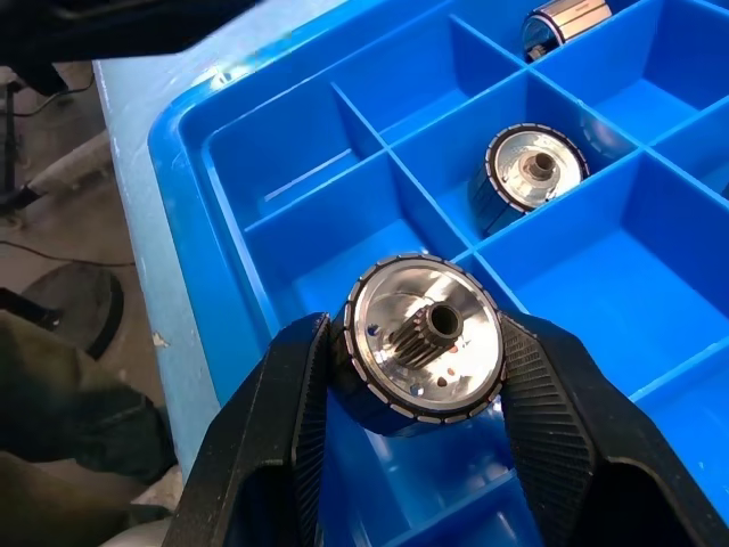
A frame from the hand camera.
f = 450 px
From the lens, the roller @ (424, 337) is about 8.6 centimetres away.
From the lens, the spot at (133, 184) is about 24.8 centimetres away.
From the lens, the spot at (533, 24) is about 17.7 centimetres away.
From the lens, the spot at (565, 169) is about 15.1 centimetres away.
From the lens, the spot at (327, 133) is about 19.0 centimetres away.
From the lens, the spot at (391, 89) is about 19.0 centimetres away.
